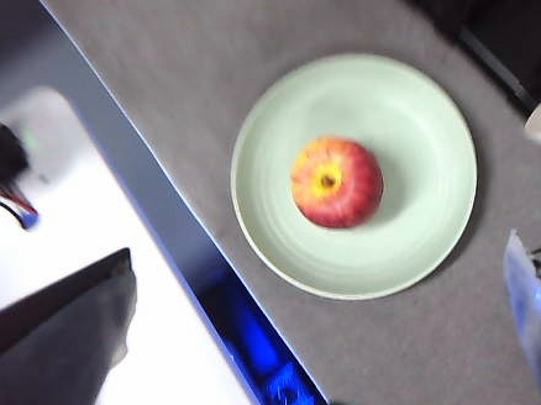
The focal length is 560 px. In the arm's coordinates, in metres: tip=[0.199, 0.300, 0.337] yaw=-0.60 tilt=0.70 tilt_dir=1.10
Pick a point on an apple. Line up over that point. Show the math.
Apple: pixel (335, 175)
Where the gripper would land: (361, 320)
Error right in the image ≈ -0.017 m
Error up in the image ≈ 0.100 m
Image right, in the arm's axes = (cos(yaw), sin(yaw)) = (cos(-0.60), sin(-0.60)) = (0.825, -0.565)
Image up, in the arm's axes = (-sin(yaw), cos(yaw)) = (0.565, 0.825)
Move = error right * image right + error up * image up = -0.017 * (0.825, -0.565) + 0.100 * (0.565, 0.825) = (0.042, 0.092) m
Goal = tip + move = (0.199, 0.300) + (0.042, 0.092) = (0.241, 0.392) m
Length of the move = sqrt(0.042^2 + 0.092^2) = 0.101 m
Already lined up (within 0.02 m)? 0.101 >= 0.02, so no
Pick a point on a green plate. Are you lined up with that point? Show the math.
Green plate: pixel (368, 99)
Where the gripper would land: (361, 320)
Error right in the image ≈ 0.007 m
Error up in the image ≈ 0.186 m
Image right, in the arm's axes = (cos(yaw), sin(yaw)) = (cos(-0.60), sin(-0.60)) = (0.825, -0.565)
Image up, in the arm's axes = (-sin(yaw), cos(yaw)) = (0.565, 0.825)
Move = error right * image right + error up * image up = 0.007 * (0.825, -0.565) + 0.186 * (0.565, 0.825) = (0.111, 0.149) m
Goal = tip + move = (0.199, 0.300) + (0.111, 0.149) = (0.310, 0.449) m
Length of the move = sqrt(0.111^2 + 0.149^2) = 0.186 m
Lined up (within 0.02 m)? 0.186 >= 0.02, so no
